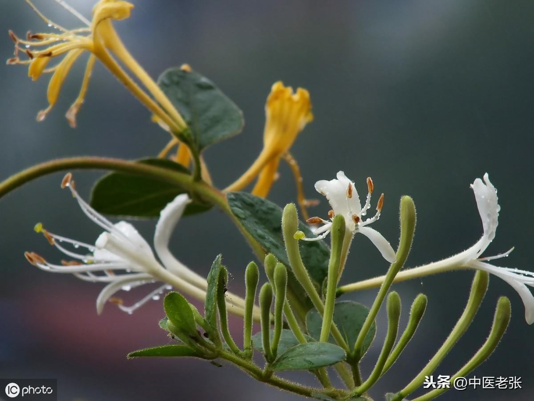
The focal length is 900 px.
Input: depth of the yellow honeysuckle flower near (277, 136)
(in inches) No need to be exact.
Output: Roughly 9 inches
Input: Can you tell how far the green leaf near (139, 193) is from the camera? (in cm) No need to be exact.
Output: Roughly 22 centimetres
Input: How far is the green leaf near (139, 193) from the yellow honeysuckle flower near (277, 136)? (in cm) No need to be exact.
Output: Roughly 4 centimetres
